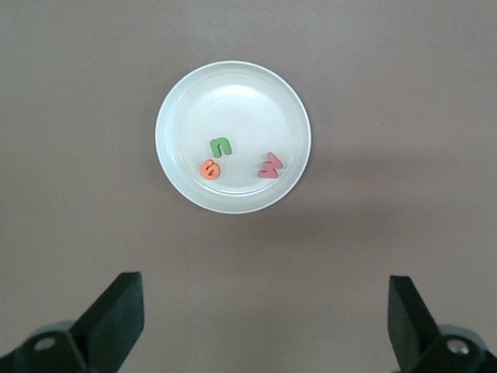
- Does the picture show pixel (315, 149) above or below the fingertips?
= above
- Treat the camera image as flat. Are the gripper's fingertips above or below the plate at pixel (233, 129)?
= below
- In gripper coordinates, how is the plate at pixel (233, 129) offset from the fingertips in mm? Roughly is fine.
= left by 70, up by 17, forward by 397
